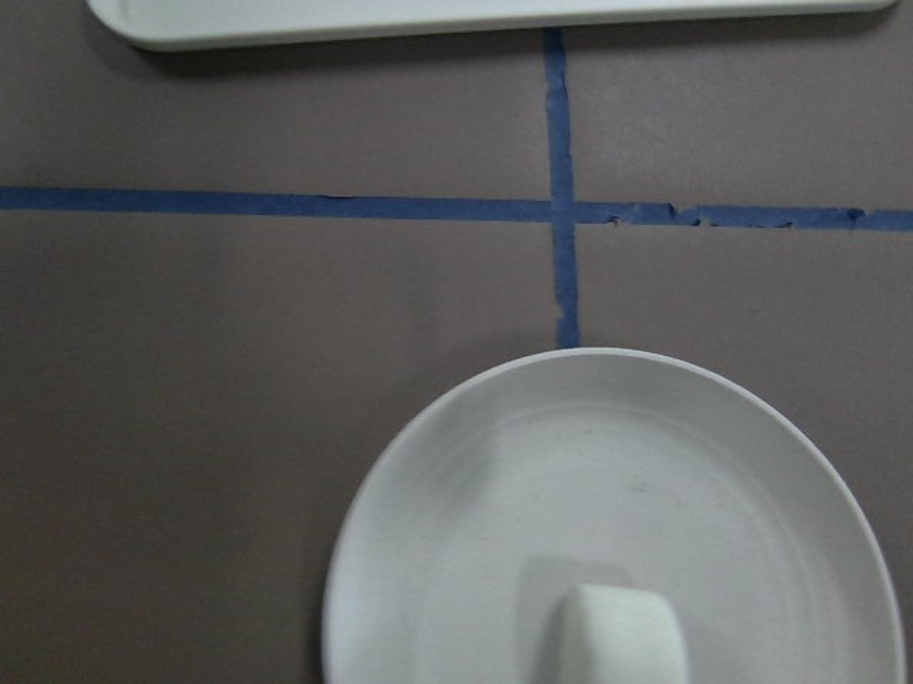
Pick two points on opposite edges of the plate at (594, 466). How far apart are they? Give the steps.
Real size ≈ 18.7 cm
Opposite edges: (347, 516), (863, 516)
Size in pixels = 863 - 347 = 516 px
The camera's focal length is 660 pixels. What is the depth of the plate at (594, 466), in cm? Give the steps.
Distance = focal length · real size / size in pixels = 660 · 18.7 / 516 = 23.9 cm
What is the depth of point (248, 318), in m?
0.273
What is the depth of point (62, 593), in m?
0.248
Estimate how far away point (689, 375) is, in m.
0.247
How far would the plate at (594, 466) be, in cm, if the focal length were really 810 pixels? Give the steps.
Distance = focal length · real size / size in pixels = 810 · 18.7 / 516 = 29.4 cm
